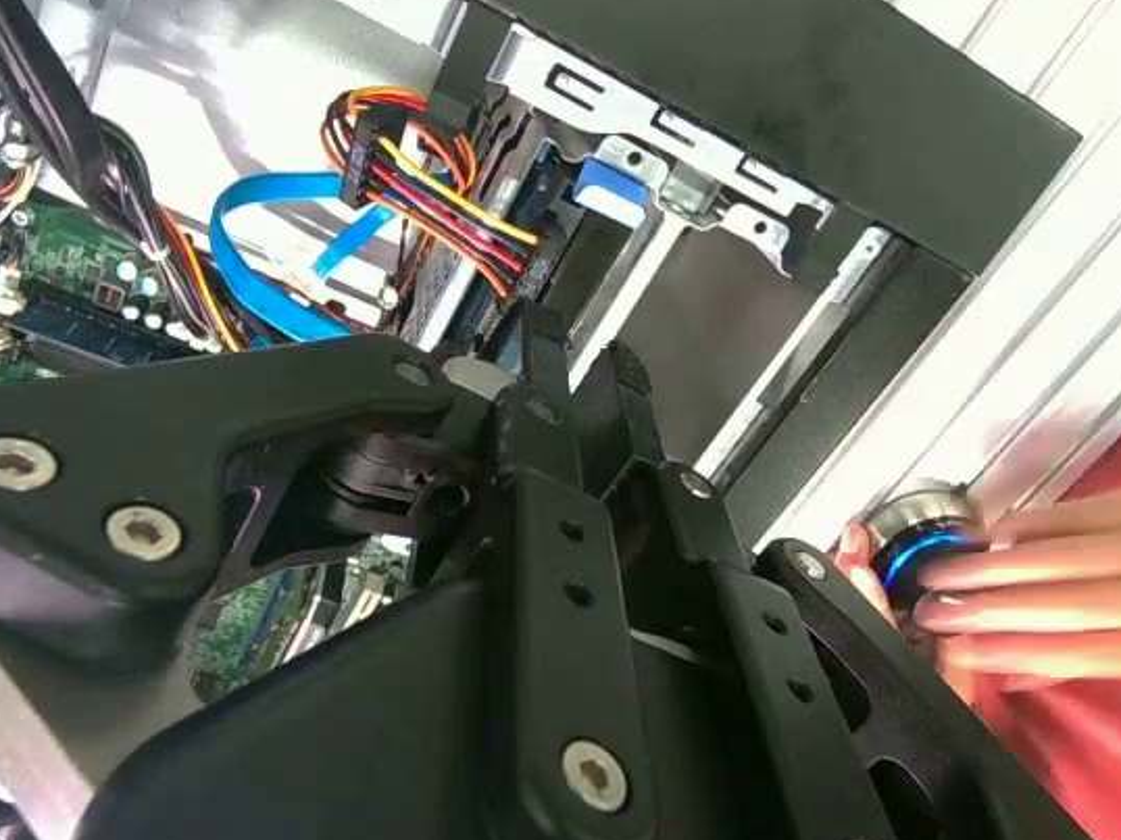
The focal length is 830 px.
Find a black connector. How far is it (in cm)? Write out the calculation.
Pixel: (380, 121)
Edge pixels: (360, 207), (386, 106)
Size in pixels = sqrt((386 - 360)^2 + (207 - 106)^2) = 104 px
Actual size: about 2.4 cm
Depth = focal length * actual size / size in pixels = 830 * 2.4 / 104 = 19.2 cm
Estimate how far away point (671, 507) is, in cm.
11.6
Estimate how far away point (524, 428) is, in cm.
11.1
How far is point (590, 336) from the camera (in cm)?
21.5
